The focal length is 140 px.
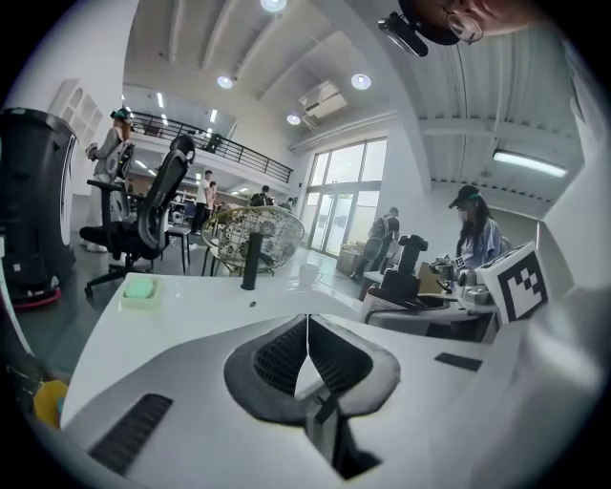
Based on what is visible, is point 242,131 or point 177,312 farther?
point 242,131

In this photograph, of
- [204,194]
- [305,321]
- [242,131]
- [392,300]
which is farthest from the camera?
[242,131]

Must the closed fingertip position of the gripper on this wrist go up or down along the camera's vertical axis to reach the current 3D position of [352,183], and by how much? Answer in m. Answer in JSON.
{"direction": "up", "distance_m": 2.029}

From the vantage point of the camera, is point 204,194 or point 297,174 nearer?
point 204,194

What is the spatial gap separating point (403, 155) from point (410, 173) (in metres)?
0.589

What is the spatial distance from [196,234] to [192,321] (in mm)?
3964

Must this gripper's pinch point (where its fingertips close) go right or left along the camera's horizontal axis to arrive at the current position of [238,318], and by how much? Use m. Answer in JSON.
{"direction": "left", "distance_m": 0.157}

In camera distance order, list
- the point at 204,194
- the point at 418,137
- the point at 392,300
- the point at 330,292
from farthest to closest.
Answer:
1. the point at 204,194
2. the point at 418,137
3. the point at 330,292
4. the point at 392,300

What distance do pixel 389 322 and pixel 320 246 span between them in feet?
16.783

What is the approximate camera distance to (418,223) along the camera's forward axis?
2.816 m

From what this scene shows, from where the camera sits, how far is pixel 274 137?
5.066 metres

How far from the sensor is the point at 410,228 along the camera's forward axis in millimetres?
2935

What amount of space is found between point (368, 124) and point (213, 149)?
5.234 metres

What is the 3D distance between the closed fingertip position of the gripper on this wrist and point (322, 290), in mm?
478

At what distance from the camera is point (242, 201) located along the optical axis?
5414 millimetres

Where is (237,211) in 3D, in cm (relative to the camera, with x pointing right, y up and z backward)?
(-25.1, 12.0, -49.6)

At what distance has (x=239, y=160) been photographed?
4.676 meters

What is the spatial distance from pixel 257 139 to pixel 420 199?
5.822 metres

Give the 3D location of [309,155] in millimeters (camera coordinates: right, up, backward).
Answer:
(184, 3735, -5499)

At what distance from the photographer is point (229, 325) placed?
0.253m

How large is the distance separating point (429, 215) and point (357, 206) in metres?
2.077

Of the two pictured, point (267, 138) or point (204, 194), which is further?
point (267, 138)

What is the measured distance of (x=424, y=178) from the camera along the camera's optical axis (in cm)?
226.4

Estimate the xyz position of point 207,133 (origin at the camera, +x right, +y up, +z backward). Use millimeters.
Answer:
(-3477, 3950, -3790)

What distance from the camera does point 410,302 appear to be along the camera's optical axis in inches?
5.17

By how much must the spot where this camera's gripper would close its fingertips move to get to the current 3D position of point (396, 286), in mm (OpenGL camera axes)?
(97, 5, -37)

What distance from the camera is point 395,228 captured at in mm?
2495
